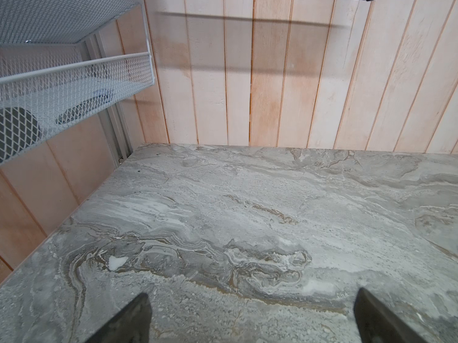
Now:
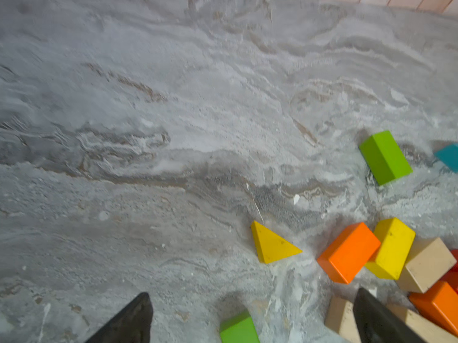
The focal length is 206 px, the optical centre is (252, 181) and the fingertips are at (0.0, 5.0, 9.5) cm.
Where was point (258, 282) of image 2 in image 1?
out of view
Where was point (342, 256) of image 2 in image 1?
out of view
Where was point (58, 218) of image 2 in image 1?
out of view
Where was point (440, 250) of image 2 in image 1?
out of view
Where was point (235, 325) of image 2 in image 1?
out of view
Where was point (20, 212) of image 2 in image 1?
[172, 333]
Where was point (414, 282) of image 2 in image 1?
out of view
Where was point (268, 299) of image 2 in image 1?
out of view
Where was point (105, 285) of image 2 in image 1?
out of view
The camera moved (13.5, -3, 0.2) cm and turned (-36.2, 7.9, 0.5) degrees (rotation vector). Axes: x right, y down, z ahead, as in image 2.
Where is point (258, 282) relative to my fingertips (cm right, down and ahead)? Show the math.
In image 1: out of view, so can't triangulate
Depth by eye ≈ 21.5 cm
Right of the camera ≈ 0.7 cm
Down from the camera ≈ 9.8 cm
From the fingertips = (right, down, depth) - fingertips = (0.7, 9.8, 21.5) - (0.0, 5.0, 9.5) = (0.7, 4.8, 12.0) cm
Between the fingers? no
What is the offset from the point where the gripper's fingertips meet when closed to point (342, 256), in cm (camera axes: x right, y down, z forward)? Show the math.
In image 1: out of view, so can't triangulate
Depth by eye ≈ 20.7 cm
Right of the camera ≈ 9.0 cm
Down from the camera ≈ 7.0 cm
From the fingertips = (right, down, depth) - fingertips = (9.0, 7.0, 20.7) - (0.0, 5.0, 9.5) = (9.0, 2.0, 11.2) cm
Between the fingers? no
